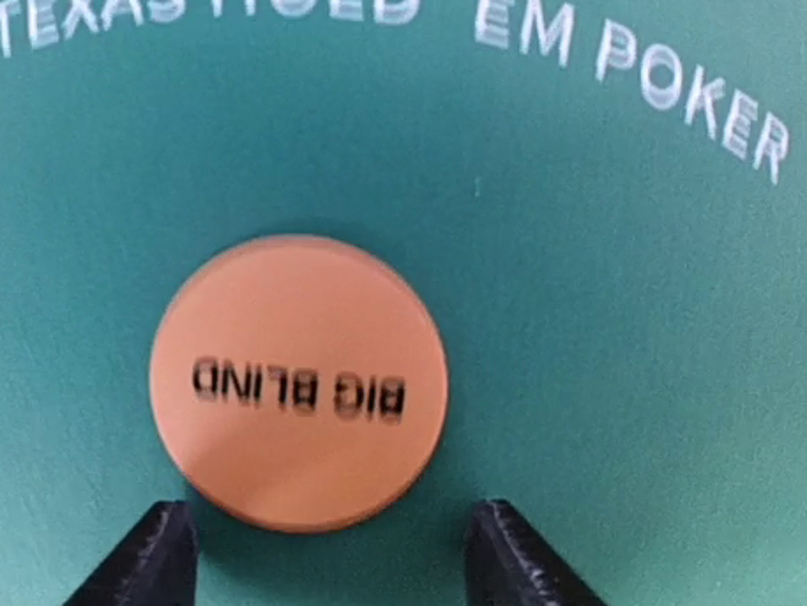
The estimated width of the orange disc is 1.9 inches.
